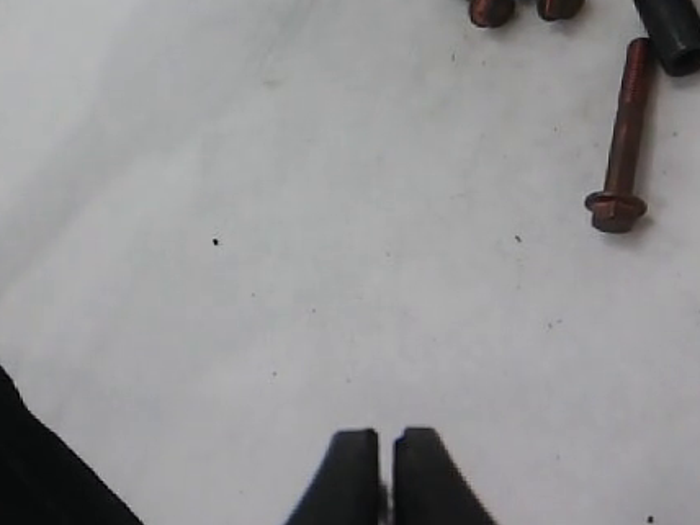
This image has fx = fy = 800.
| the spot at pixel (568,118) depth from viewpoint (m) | 0.31 |
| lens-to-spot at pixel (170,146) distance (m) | 0.42 |
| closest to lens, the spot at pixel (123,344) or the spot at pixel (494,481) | spot at pixel (494,481) |
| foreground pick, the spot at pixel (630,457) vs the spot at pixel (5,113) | spot at pixel (630,457) |
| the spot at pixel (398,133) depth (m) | 0.35 |
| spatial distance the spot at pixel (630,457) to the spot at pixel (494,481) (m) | 0.05 |
